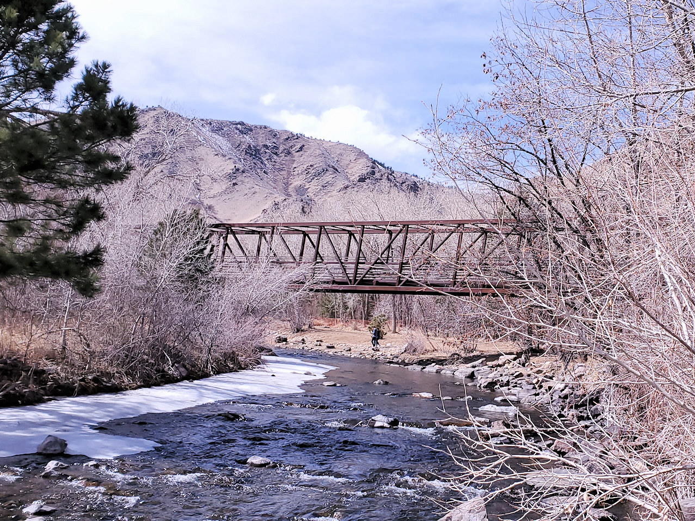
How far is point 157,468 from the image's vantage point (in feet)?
24.0

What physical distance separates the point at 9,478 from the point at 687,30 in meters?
8.95

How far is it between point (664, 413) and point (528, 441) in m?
2.55

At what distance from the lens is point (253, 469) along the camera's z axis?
7.67m

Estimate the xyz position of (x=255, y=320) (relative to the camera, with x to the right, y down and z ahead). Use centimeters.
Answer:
(-291, 189, 1835)

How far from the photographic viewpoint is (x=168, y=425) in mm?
9796

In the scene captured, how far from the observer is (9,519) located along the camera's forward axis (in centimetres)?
523

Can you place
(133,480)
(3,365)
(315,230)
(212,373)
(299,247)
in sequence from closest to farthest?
1. (133,480)
2. (3,365)
3. (212,373)
4. (315,230)
5. (299,247)

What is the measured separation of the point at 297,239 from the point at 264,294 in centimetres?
5080

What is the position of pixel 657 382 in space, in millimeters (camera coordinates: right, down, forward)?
(1666, 658, 3163)

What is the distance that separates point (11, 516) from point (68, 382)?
5.90 m

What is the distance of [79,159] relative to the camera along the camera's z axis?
9077mm

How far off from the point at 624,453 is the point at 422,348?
2202 centimetres

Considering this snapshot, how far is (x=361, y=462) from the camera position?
828cm

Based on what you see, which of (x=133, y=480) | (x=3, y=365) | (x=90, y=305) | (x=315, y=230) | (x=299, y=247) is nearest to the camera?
(x=133, y=480)

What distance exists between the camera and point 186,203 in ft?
53.7

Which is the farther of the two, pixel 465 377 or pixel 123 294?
pixel 465 377

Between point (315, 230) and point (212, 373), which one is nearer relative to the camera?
point (212, 373)

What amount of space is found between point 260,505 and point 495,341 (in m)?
3.41

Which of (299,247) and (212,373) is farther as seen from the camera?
(299,247)

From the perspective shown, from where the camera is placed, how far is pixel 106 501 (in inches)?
234

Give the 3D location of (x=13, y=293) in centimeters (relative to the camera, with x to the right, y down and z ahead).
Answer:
(-675, 67, 1168)

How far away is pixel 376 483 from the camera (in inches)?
289
